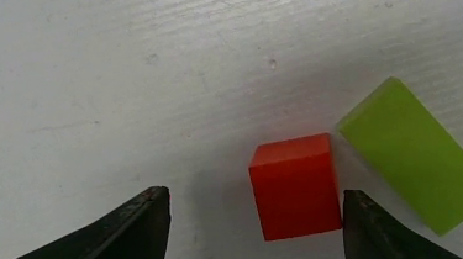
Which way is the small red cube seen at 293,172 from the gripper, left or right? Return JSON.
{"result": "right"}
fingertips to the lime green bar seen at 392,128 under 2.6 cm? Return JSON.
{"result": false}
